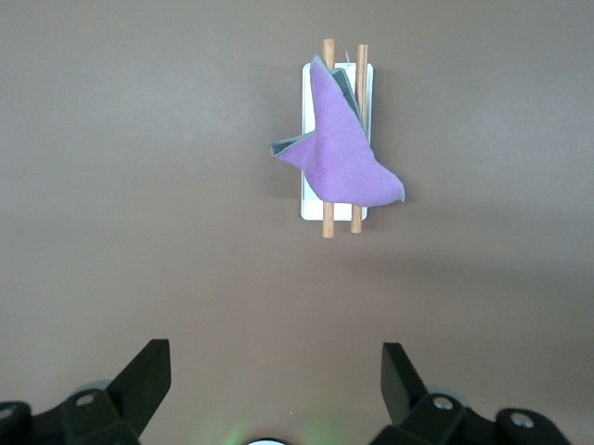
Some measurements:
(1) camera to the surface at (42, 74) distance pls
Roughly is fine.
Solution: 0.57 m
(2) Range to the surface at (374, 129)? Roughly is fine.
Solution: 0.56 m
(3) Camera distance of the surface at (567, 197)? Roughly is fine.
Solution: 0.57 m
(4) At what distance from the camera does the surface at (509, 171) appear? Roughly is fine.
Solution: 0.57 m
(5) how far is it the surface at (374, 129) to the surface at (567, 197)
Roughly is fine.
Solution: 0.33 m
